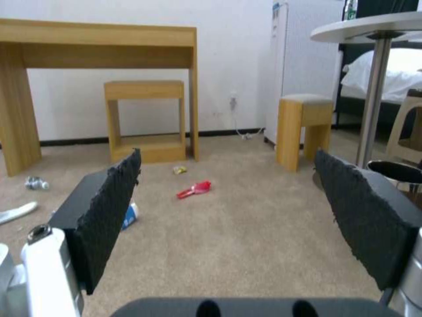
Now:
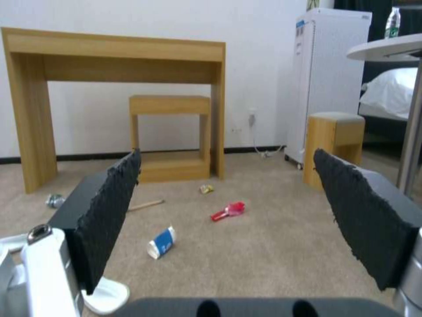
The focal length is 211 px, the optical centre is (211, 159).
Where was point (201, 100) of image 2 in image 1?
[174, 84]
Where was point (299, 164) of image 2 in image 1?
[275, 145]
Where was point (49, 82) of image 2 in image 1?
[28, 70]
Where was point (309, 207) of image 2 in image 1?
[274, 185]
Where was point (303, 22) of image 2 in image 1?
[278, 4]
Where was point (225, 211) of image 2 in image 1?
[191, 189]
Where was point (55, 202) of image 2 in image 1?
[34, 183]
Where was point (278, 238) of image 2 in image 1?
[235, 213]
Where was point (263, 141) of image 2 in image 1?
[245, 124]
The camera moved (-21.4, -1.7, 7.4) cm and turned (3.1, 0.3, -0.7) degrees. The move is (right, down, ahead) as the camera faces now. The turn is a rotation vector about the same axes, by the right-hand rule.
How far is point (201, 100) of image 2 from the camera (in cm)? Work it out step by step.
In image 1: (174, 84)
Lens distortion: small, but non-square pixels can throw off triangulation
Depth ≈ 160.5 cm
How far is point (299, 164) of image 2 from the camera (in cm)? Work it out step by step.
In image 1: (275, 145)
Lens distortion: small
With the camera's turn undone = (275, 145) rotated by (-3.1, -0.3, 0.7) degrees = (274, 157)
Shift in x = 274 - 299 = -25 px
Pixels from centre = 274 - 211 = 63 px
Depth = (focal length * move right - pixels from centre * move ahead) / shift = (211 * (-21.4) - 63 * 7.4) / (-25) = (-4515.4 - 466.2) / (-25) = -4981.6 / (-25) = 199.3 cm
